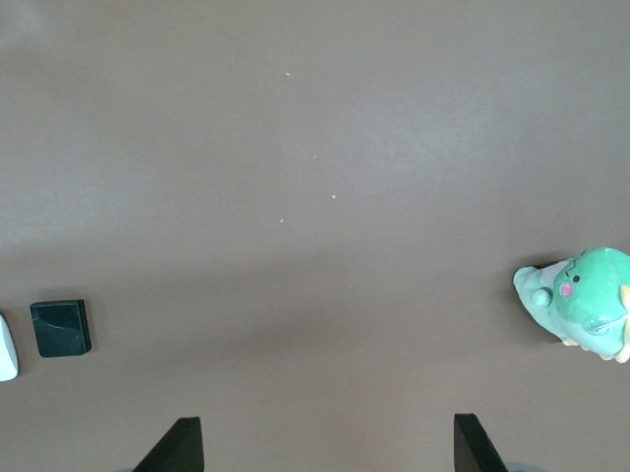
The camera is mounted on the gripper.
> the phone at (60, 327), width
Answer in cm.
My estimate is 7.7 cm.
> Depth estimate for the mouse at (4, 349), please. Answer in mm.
Somewhere near 643 mm.
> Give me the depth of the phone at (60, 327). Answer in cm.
63.1 cm from the camera.
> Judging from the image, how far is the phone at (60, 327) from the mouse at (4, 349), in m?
Just about 0.099 m.
